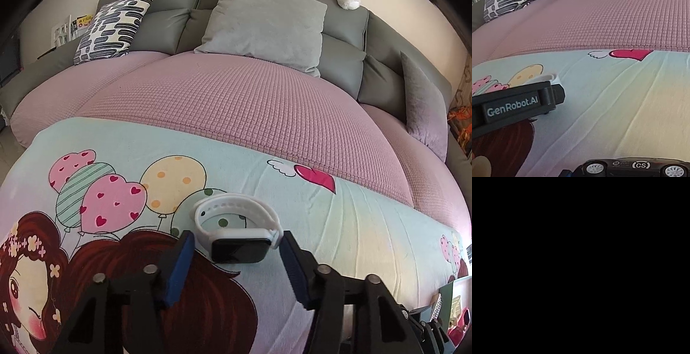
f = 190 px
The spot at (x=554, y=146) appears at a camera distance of 0.162 metres.
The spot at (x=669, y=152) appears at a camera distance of 0.118 metres.
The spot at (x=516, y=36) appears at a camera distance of 0.496 metres.
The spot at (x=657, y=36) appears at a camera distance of 0.255 metres.
